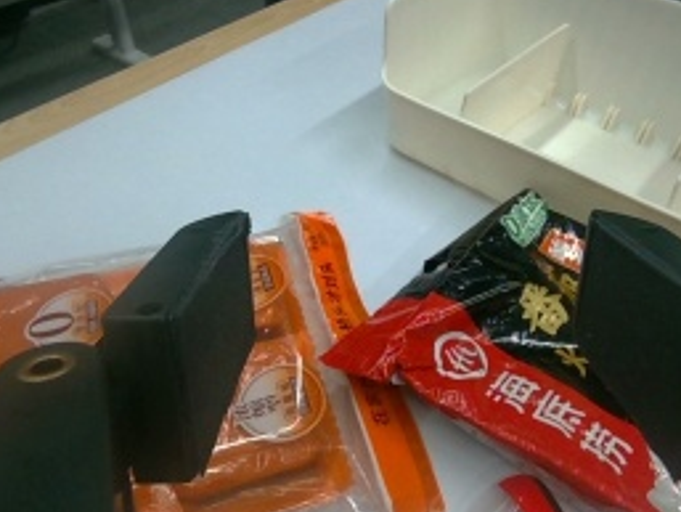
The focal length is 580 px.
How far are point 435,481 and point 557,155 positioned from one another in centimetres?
24.3

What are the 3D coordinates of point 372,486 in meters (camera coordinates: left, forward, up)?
(-0.013, 0.221, -0.090)

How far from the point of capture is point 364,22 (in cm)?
53.0

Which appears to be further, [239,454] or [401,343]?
[401,343]

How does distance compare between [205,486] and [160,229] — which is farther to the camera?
[160,229]

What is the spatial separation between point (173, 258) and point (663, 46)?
372mm

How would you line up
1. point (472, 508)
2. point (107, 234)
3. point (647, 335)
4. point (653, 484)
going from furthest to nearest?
1. point (107, 234)
2. point (472, 508)
3. point (653, 484)
4. point (647, 335)

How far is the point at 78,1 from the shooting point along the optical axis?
7.051ft

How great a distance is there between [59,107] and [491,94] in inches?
12.42

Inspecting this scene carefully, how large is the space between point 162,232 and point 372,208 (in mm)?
121

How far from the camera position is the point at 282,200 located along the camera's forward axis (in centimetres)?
35.2

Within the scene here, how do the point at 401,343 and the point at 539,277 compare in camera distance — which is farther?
the point at 539,277

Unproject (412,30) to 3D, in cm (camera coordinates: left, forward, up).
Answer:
(-4.6, 36.4, 14.1)

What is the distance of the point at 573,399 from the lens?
22.5 centimetres

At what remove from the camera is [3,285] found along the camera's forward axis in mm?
289

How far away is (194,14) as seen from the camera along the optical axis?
6.856ft

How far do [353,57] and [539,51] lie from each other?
0.17m

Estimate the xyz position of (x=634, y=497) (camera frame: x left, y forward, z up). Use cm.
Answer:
(-10.3, 19.0, -8.4)

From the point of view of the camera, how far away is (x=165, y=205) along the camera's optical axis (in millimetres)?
349

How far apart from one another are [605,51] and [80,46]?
6.350 feet

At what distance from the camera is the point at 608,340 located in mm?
93

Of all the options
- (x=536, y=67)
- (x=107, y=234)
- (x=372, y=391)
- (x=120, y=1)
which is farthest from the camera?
(x=120, y=1)

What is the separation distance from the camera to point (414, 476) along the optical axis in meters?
0.22
